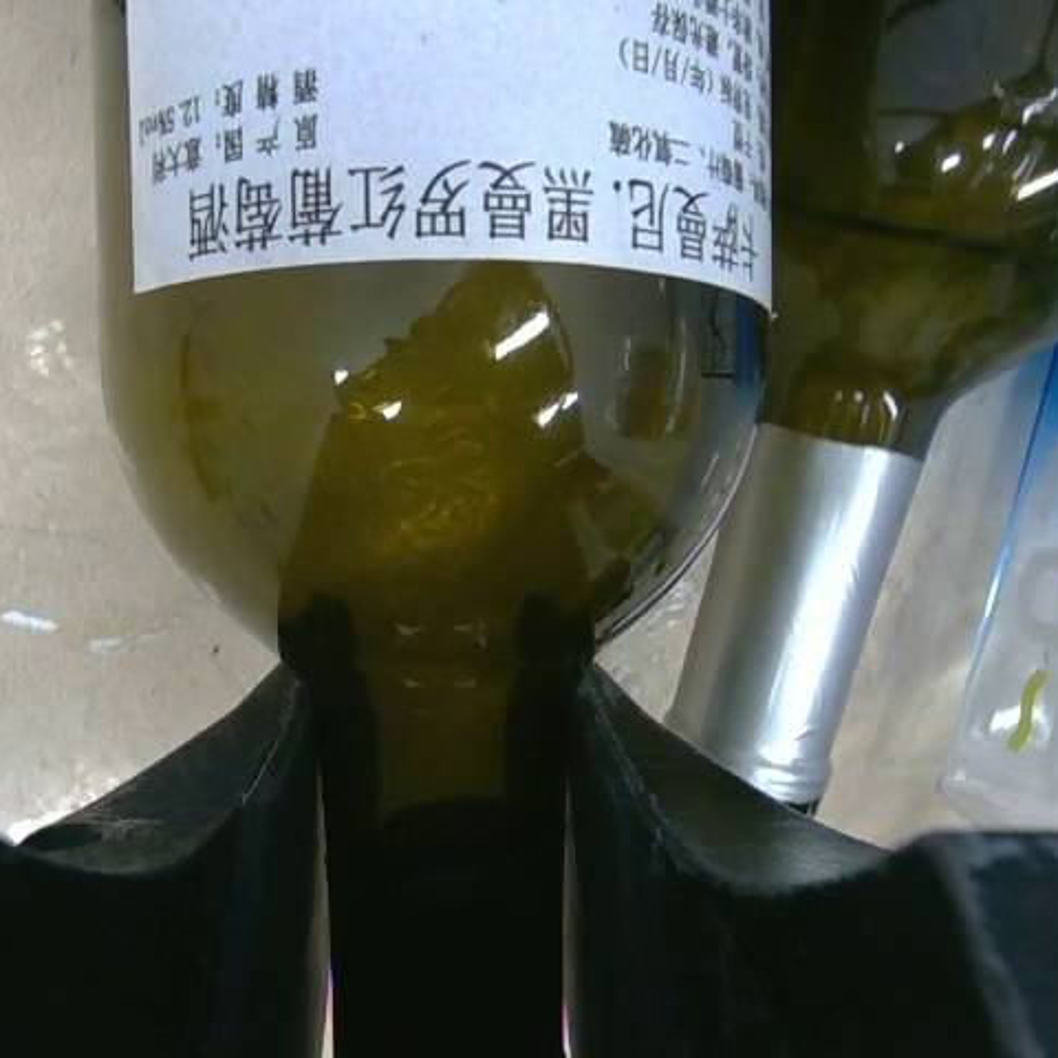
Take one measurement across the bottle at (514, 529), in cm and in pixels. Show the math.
Actual size ≈ 6.1 cm
Edges: (157, 529), (710, 529)
Size in the image = 710 - 157 = 553 px
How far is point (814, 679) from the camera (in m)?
0.154
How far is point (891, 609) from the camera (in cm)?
23.4
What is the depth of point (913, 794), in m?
0.249
